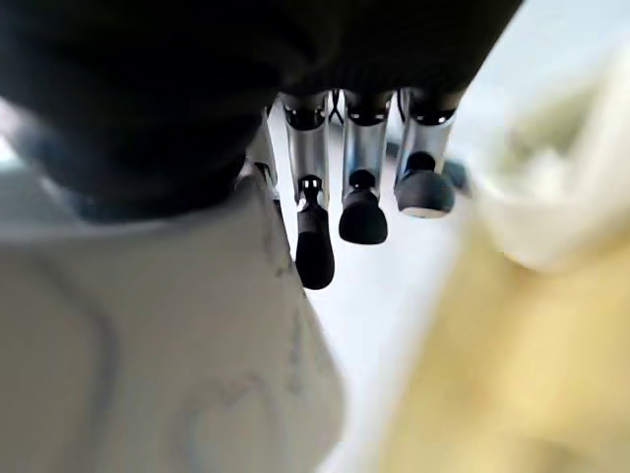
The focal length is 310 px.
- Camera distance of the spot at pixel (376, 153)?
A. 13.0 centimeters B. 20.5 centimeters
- A.
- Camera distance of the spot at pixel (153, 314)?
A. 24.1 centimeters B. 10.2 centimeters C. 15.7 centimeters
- B.
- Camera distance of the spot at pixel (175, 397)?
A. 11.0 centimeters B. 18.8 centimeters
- A.
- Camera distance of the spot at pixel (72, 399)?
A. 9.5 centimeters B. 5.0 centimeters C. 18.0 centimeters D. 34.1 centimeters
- A.
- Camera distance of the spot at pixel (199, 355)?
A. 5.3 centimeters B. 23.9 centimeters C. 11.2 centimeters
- C.
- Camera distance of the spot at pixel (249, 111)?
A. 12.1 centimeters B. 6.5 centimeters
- B.
